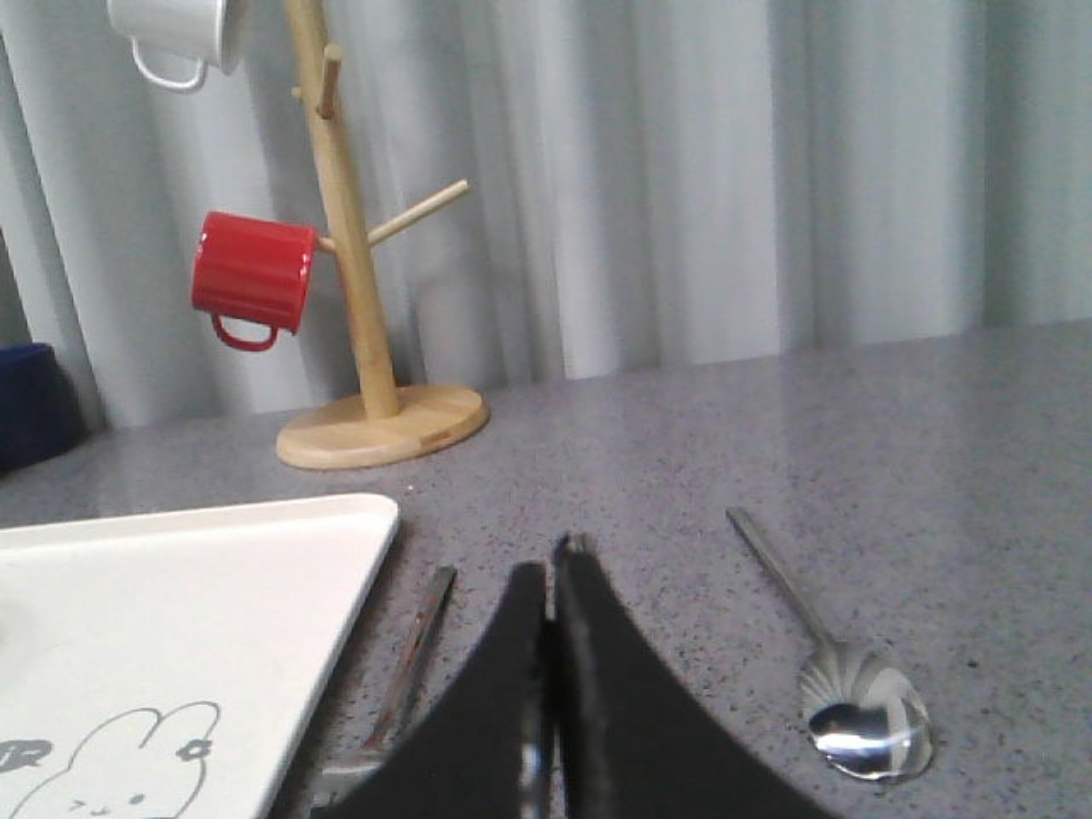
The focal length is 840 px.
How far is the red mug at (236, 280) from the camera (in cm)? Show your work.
Real span ~ 6.7 cm
Edge pixels: (193, 272), (305, 294)
Span in pixels = sqrt((305 - 193)**2 + (294 - 272)**2) = 114 px
Depth = focal length * real span / span in pixels = 840 * 6.7 / 114 = 49.4 cm
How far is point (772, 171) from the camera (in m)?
0.627
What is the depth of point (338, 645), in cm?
32.0
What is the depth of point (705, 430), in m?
0.528
